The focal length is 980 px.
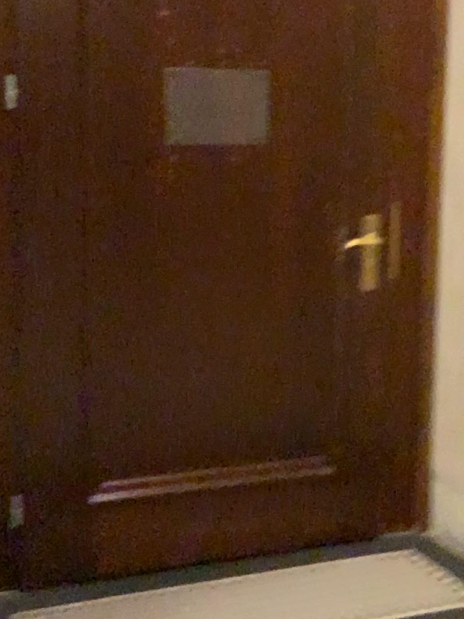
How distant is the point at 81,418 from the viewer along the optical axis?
2.93 meters

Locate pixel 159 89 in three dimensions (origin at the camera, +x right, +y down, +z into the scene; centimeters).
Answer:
(-21, -63, 278)

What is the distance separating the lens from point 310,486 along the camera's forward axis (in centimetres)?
321

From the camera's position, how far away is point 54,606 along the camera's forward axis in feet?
9.58

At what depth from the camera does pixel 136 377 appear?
116 inches

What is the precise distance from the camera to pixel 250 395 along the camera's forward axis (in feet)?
10.1

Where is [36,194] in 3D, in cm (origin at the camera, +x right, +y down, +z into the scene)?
(-54, -32, 275)

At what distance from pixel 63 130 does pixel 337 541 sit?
1.59 m

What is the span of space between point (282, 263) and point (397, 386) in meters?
0.60

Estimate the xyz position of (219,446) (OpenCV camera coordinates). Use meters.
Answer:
(-0.04, 0.42, 3.07)

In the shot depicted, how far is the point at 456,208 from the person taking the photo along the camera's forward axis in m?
3.04

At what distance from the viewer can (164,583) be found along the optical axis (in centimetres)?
304

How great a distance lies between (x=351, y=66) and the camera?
293cm

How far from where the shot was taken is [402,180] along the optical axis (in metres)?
3.09
